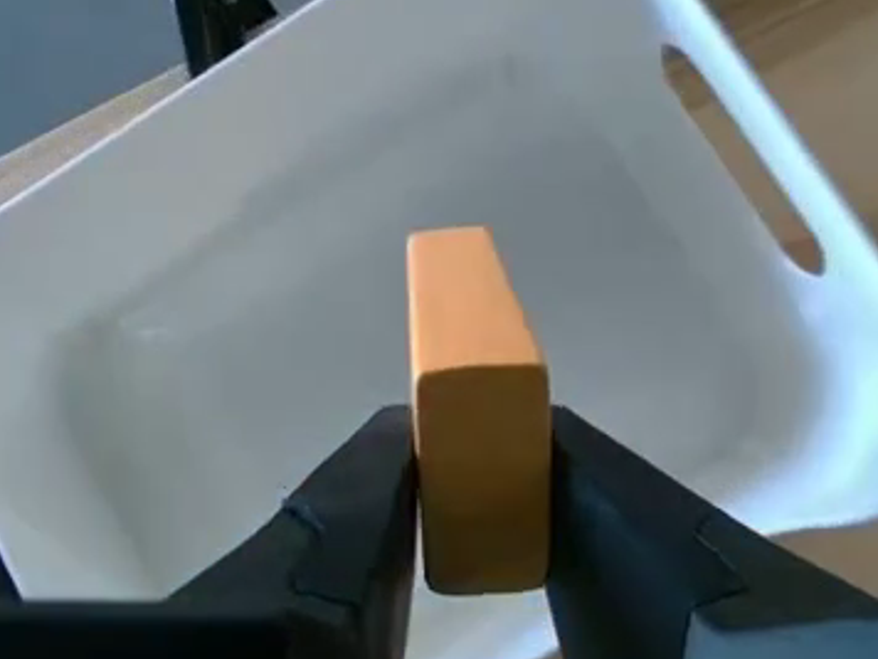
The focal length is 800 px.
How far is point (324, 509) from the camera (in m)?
0.074
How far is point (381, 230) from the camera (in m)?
0.238
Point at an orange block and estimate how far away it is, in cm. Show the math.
Location: (477, 406)
Edge pixels: (412, 413), (547, 407)
Size in pixels = √((547 − 412)² + (413 − 407)²) = 135 px
True size ≈ 1.5 cm
Distance from the camera = focal length × true size / size in pixels = 800 × 1.5 / 135 = 8.9 cm
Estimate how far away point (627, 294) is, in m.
0.227
